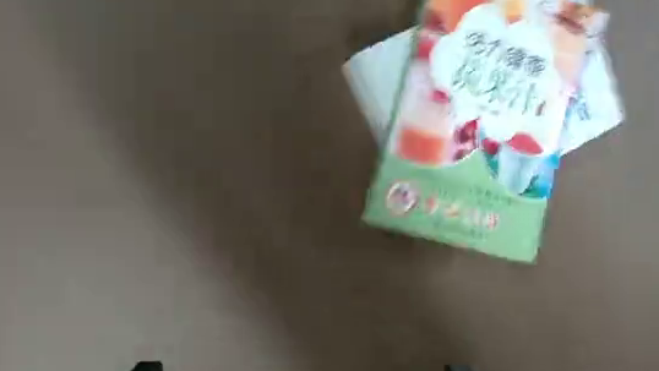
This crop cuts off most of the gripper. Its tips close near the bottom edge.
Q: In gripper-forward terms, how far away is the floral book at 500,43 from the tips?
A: 0.299 m
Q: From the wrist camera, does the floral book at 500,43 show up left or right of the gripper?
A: right
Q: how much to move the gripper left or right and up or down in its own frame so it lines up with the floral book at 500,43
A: 0.155 m right / 0.170 m up
